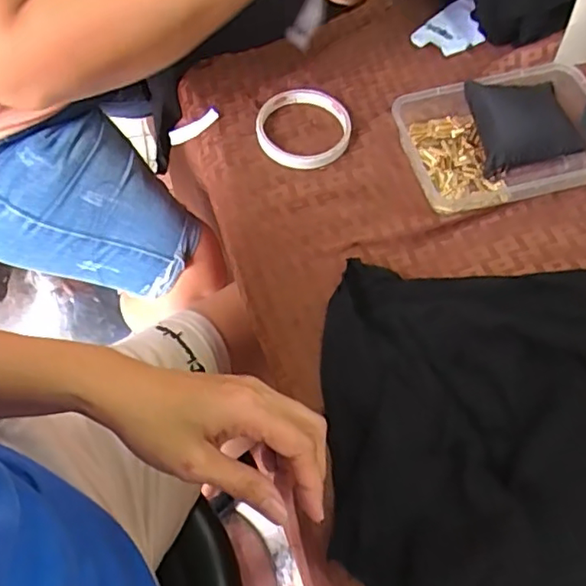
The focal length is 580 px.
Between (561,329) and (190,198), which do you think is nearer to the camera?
(561,329)

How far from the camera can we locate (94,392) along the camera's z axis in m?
0.33

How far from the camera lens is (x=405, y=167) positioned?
1.689 ft

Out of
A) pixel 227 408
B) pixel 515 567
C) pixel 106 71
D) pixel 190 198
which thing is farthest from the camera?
pixel 190 198

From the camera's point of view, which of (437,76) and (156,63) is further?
(437,76)

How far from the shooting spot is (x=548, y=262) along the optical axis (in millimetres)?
492

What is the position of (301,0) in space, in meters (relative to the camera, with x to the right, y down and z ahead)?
(0.008, -0.266, 0.522)

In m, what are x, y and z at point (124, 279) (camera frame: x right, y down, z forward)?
(-0.214, -0.017, 0.720)

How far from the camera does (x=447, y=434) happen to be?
401 mm

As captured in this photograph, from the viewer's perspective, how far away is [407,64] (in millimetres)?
580

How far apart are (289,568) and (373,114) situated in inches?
29.98

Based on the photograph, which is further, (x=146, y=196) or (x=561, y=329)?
(x=146, y=196)

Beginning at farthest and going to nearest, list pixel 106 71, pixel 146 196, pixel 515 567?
pixel 146 196 > pixel 106 71 > pixel 515 567

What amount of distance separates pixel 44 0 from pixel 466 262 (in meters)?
0.38

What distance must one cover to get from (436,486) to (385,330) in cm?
11.4

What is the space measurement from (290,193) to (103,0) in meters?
0.20

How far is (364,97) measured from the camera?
55.5cm

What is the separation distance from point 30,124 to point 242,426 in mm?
477

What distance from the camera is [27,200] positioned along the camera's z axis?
0.64 m

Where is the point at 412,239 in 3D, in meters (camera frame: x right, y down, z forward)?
(0.100, -0.046, 0.491)

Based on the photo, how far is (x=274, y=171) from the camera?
19.77 inches

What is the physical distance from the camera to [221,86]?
551mm

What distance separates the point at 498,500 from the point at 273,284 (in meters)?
0.22
